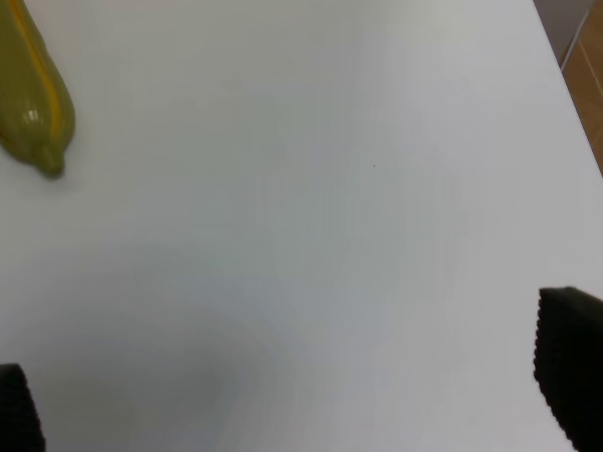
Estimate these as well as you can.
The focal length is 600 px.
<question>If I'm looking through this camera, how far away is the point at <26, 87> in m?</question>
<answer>Approximately 0.325 m.</answer>
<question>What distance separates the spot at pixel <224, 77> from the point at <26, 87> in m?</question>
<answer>Approximately 0.112 m.</answer>
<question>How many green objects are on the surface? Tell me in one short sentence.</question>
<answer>There is one green object on the surface.</answer>
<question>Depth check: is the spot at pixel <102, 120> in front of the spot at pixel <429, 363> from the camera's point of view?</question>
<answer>No.</answer>
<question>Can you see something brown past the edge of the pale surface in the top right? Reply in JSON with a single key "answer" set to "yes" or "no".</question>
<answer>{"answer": "yes"}</answer>
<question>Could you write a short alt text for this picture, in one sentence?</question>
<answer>A mostly empty white surface with a long olive-green object at the upper left and black gripper tips at the lower corners.</answer>
